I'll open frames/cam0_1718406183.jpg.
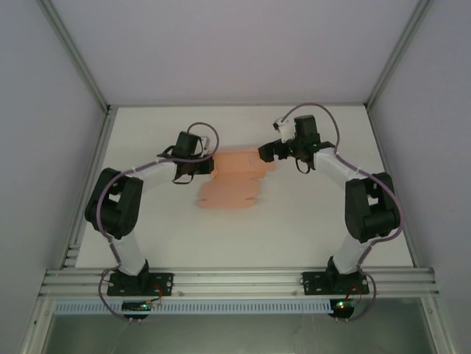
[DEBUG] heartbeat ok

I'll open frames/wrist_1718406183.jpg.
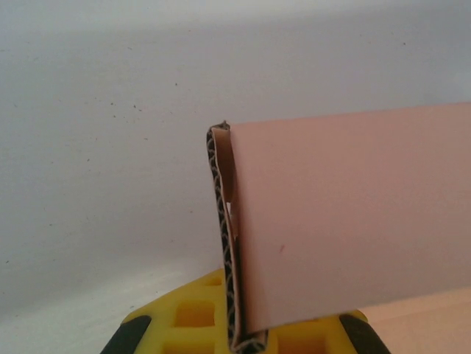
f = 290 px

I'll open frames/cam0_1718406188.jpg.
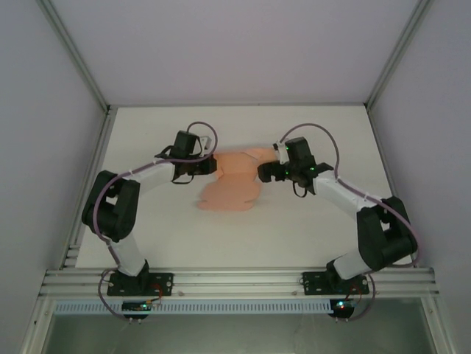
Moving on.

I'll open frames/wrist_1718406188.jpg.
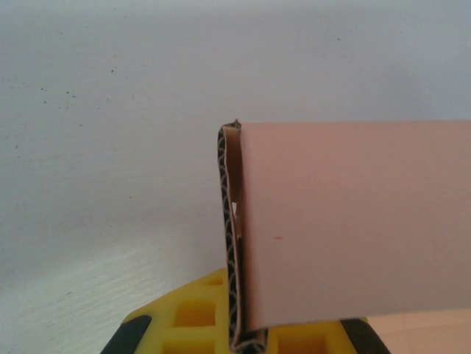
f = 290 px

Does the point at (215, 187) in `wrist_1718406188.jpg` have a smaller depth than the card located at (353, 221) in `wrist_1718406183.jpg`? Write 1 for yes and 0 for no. 0
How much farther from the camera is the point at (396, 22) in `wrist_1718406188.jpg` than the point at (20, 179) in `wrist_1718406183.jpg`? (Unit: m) 0.177 m.
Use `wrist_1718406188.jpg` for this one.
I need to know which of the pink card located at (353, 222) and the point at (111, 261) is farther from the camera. The point at (111, 261).
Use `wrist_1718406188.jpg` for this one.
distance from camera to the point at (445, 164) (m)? 0.064 m.
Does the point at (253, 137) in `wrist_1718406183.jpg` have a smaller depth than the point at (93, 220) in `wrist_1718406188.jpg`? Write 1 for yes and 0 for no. 1
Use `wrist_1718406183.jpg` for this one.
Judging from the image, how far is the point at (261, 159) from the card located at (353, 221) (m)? 0.023 m.
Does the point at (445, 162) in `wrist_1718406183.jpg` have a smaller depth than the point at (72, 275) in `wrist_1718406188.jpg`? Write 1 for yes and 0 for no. 1
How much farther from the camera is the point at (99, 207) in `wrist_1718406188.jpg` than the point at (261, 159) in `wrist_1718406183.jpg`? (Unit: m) 0.077 m.
